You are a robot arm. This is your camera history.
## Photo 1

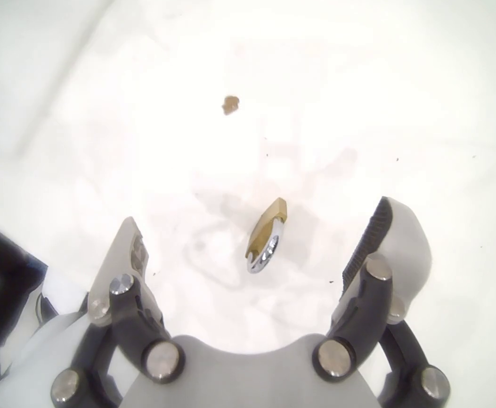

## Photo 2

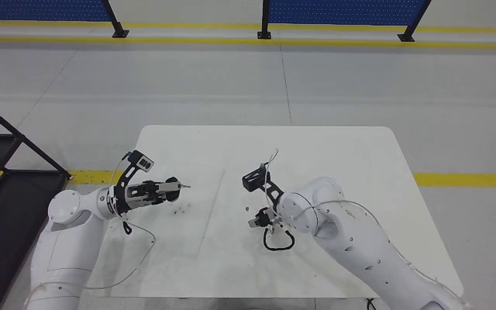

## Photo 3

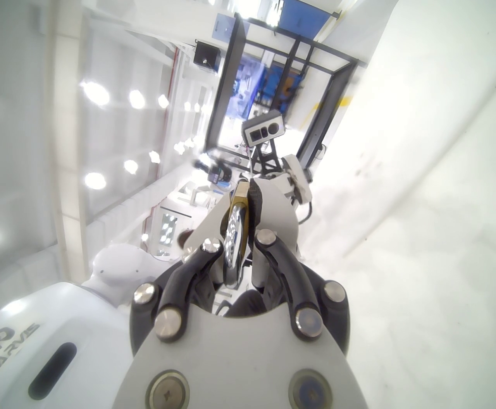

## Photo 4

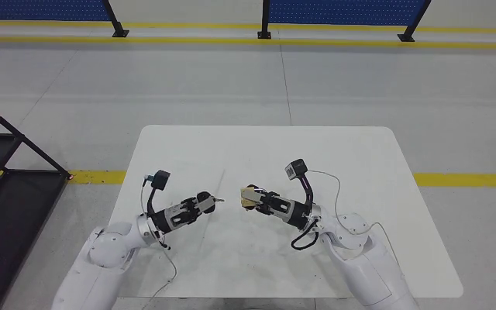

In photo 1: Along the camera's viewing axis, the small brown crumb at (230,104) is 0.17 meters out.
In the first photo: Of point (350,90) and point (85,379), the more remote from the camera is point (350,90).
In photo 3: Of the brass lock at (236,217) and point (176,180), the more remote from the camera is point (176,180).
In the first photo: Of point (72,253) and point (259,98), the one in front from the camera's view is point (259,98).
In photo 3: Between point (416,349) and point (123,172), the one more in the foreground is point (416,349).
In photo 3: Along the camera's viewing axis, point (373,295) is 0.22 meters out.
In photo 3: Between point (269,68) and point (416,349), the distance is 4.29 meters.
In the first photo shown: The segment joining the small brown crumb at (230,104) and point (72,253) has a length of 0.22 meters.
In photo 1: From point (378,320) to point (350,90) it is 0.15 meters.
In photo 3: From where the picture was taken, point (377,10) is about 1.82 meters away.
